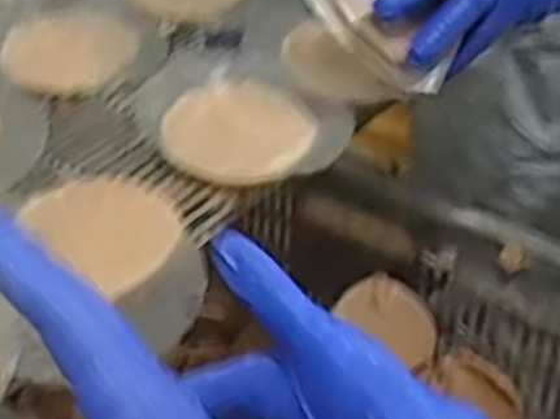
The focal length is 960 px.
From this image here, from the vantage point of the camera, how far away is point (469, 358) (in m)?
0.806

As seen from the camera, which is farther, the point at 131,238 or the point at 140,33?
the point at 140,33

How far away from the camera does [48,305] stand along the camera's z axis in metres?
0.295

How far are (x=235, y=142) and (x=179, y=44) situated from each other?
102 mm

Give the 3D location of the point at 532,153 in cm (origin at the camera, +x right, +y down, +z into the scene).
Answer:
(23.5, -5.3, 94.0)

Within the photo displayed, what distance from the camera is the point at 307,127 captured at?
0.545 m

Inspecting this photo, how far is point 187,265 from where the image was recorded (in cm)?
45.5

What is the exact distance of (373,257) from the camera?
813mm

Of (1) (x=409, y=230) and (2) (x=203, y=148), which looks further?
(1) (x=409, y=230)

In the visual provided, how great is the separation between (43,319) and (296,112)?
29.1cm

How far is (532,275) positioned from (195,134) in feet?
1.036

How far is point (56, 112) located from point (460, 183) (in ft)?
1.849

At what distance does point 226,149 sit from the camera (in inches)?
20.53

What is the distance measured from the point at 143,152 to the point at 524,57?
19.56 inches

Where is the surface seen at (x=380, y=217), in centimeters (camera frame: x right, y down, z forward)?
(7.9, 0.6, 78.9)

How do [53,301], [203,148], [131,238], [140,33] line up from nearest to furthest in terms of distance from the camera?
[53,301] < [131,238] < [203,148] < [140,33]

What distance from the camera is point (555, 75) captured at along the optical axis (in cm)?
90.1

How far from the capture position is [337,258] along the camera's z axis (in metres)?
0.842

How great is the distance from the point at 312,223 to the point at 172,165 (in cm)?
33.9

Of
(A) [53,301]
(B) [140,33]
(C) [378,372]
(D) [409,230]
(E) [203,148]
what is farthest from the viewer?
(D) [409,230]

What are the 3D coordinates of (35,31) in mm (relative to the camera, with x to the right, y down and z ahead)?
(-155, -113, 597)

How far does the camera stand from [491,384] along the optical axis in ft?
2.626
